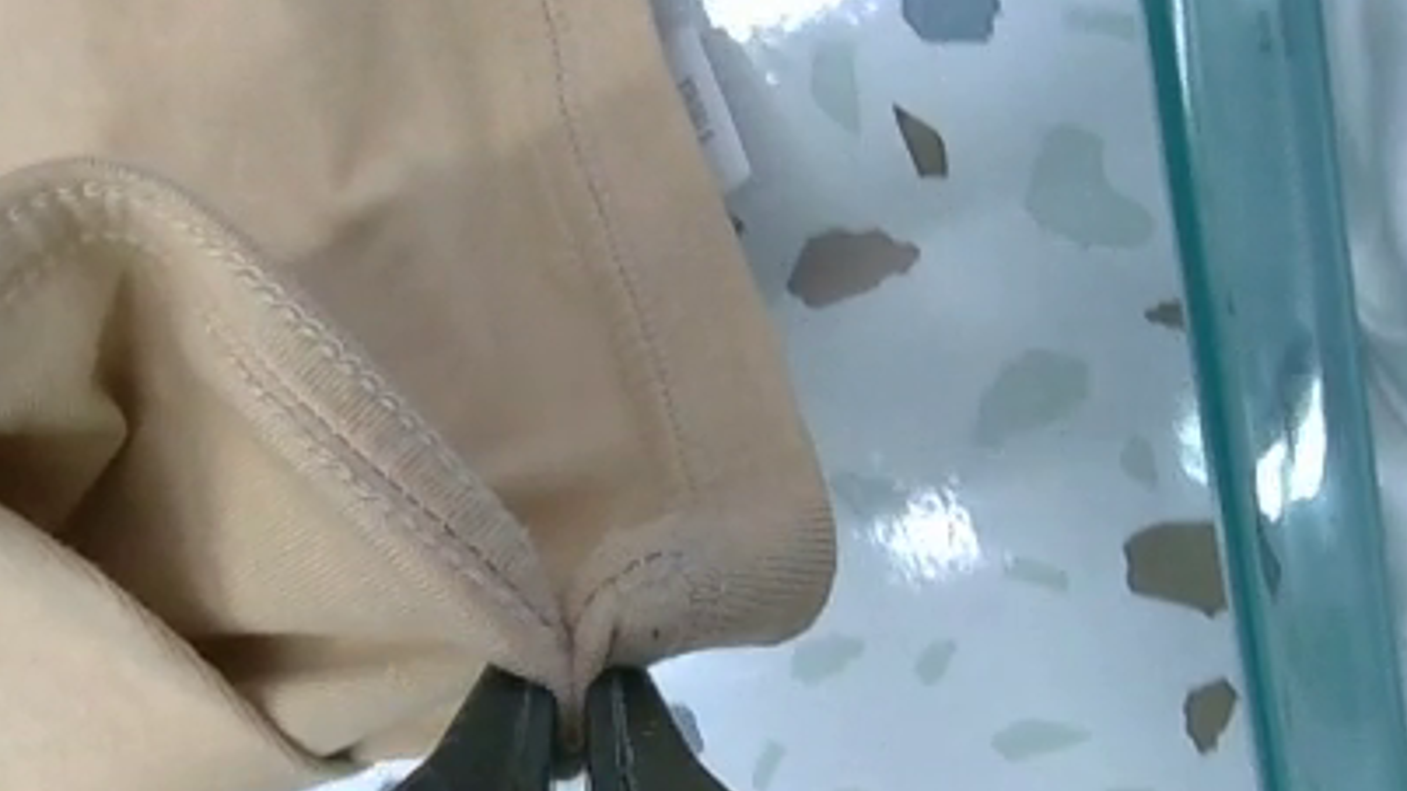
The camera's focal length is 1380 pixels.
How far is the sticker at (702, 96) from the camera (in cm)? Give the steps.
Physical size ≈ 2.7 cm
Opposite edges: (676, 29), (737, 185)
Size in pixels = √((737 - 676)² + (185 - 29)²) = 168 px
Depth = focal length × physical size / size in pixels = 1380 × 2.7 / 168 = 22.2 cm
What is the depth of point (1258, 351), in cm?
20.1
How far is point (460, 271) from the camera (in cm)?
22.8
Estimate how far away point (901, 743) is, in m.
0.24
